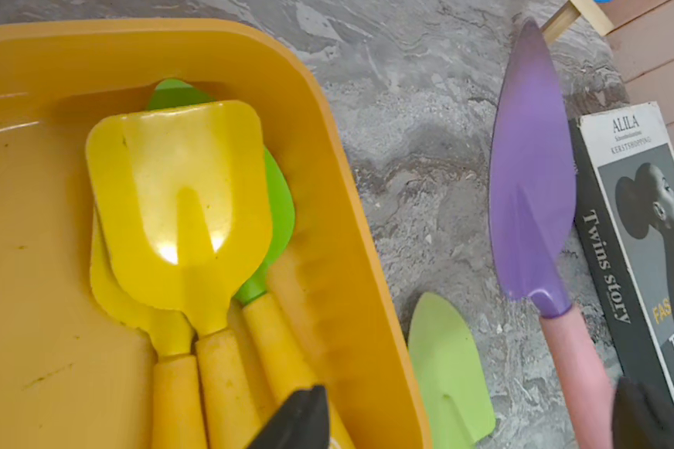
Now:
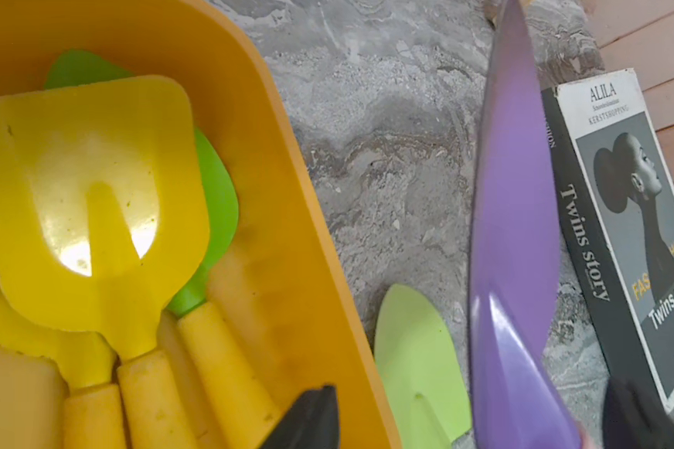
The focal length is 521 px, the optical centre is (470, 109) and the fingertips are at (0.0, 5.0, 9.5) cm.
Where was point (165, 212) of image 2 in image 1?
[236, 214]
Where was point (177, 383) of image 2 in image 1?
[242, 359]
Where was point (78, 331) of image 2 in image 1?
[166, 309]
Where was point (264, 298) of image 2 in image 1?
[314, 295]
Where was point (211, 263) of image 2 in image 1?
[271, 261]
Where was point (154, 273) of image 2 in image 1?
[226, 265]
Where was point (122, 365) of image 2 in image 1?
[199, 340]
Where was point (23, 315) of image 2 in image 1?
[127, 292]
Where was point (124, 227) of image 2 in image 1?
[204, 225]
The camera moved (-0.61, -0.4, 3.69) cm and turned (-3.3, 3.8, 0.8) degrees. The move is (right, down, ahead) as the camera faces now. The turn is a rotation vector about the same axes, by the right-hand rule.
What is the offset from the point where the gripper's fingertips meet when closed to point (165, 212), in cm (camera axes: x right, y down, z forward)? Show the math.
In image 1: (236, 214)
Lens distortion: small
Without the rotation = (236, 214) rotated by (3.3, -3.8, -0.8) degrees = (197, 190)
Parallax in x = 197 - 165 = 32 px
Pixels from centre = 197 - 470 = -273 px
Depth = (focal length × move right - pixels from centre × move ahead) / parallax = (521 × (-0.61) - (-273) × 3.69) / 32 = (-317.81 - (-1007.37)) / 32 = 689.56 / 32 = 21.5 cm
Right of the camera ≈ -12.5 cm
Down from the camera ≈ 4.0 cm
Offset = (right, down, depth) - fingertips = (-12.5, 4.0, 21.5) - (0.0, 5.0, 9.5) = (-12.5, -1.0, 12.0) cm
Between the fingers? no
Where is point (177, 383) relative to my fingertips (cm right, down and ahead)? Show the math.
In image 1: (242, 359)
Lens distortion: small
Without the rotation = (242, 359) rotated by (3.3, -3.8, -0.8) degrees = (210, 334)
Parallax in y = 334 - 383 = -49 px
Pixels from centre = 334 - 109 = 225 px
Depth = (focal length × move down - pixels from centre × move ahead) / parallax = (521 × (-0.4) - 225 × 3.69) / (-49) = (-208.4 - 830.25) / (-49) = -1038.65 / (-49) = 21.2 cm
Right of the camera ≈ -11.9 cm
Down from the camera ≈ 10.5 cm
Offset = (right, down, depth) - fingertips = (-11.9, 10.5, 21.2) - (0.0, 5.0, 9.5) = (-11.9, 5.5, 11.7) cm
Between the fingers? no
